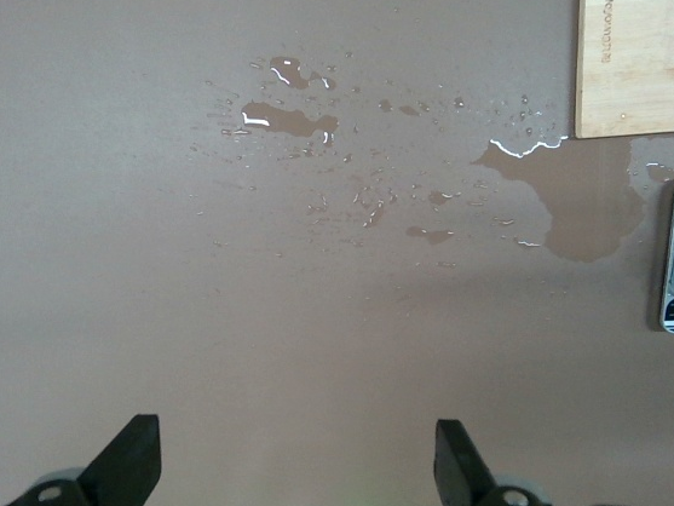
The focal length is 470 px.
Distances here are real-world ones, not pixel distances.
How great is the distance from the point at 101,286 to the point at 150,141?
0.20 meters

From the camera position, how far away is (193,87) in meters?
0.57

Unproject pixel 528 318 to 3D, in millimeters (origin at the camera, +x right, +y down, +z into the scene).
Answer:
(258, 89, 633)

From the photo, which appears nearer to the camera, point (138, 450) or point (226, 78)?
point (138, 450)

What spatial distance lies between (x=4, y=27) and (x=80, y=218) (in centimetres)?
23.5

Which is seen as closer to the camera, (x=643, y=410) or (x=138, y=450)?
(x=138, y=450)

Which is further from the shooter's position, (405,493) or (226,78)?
(405,493)

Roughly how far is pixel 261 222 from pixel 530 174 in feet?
1.13

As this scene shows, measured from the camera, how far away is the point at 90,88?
56.6 centimetres

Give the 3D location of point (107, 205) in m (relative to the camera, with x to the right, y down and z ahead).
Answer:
(-0.294, -0.061, 0.593)

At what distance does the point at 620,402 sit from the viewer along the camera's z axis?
66.0 centimetres

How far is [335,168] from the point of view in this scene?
0.59m

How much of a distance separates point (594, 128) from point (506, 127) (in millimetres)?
104

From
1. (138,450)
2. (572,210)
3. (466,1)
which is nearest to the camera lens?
(138,450)

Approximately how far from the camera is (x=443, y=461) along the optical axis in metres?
0.14

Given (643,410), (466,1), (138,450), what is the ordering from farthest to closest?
(643,410)
(466,1)
(138,450)

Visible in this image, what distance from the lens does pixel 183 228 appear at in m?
0.60

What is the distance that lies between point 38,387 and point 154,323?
0.646 feet

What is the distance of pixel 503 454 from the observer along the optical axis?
0.67 meters

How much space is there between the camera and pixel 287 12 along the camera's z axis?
0.56m

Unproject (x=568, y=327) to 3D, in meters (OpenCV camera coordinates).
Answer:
(0.314, 0.101, 0.637)

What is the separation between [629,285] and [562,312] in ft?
0.31

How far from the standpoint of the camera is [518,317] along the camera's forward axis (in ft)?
2.08
